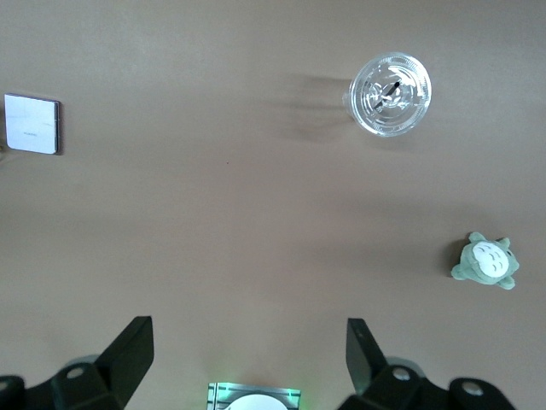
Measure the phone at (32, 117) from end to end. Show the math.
Real span: about 8.6 cm
Edges: (32, 96), (32, 151)
Span in the image = 151 - 96 = 55 px
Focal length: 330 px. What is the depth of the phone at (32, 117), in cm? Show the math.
Distance from the camera = focal length * real span / span in the image = 330 * 8.6 / 55 = 51.6 cm
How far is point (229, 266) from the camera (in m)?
0.617
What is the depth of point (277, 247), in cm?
60.8
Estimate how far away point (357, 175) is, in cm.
57.3
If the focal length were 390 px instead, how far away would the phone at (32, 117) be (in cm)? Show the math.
Distance from the camera = focal length * real span / span in the image = 390 * 8.6 / 55 = 61.0 cm
